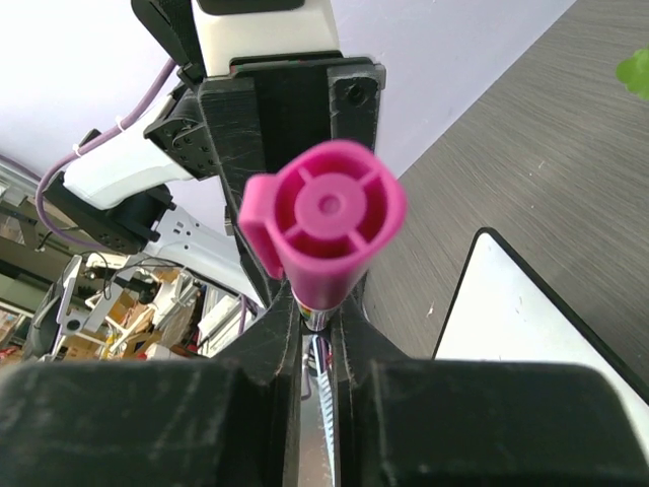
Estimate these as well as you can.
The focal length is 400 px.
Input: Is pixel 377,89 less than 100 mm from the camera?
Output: no
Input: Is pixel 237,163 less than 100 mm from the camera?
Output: no
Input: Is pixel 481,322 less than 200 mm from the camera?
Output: no
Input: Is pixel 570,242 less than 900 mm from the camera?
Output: yes
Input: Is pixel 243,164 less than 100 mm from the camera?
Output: no
